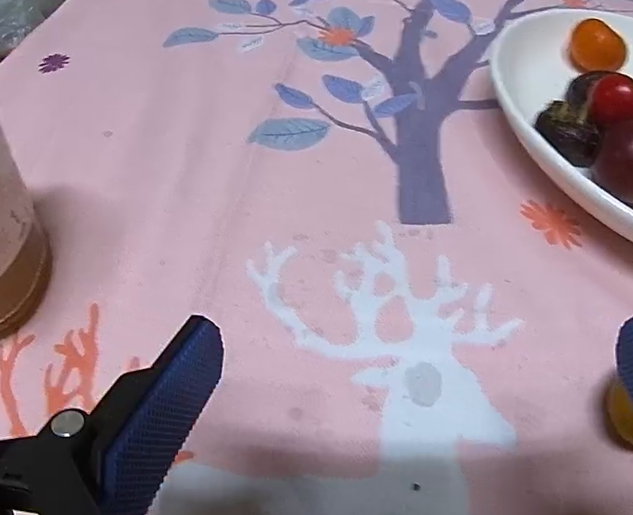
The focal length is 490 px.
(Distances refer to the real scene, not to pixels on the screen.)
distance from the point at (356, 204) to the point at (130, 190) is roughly 11 cm
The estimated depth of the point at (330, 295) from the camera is 19 cm.
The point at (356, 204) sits 22 cm from the camera.
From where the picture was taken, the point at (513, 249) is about 20 cm away.
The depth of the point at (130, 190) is 23 cm.
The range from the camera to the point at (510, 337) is 18 cm.
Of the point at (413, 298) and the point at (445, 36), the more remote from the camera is the point at (445, 36).
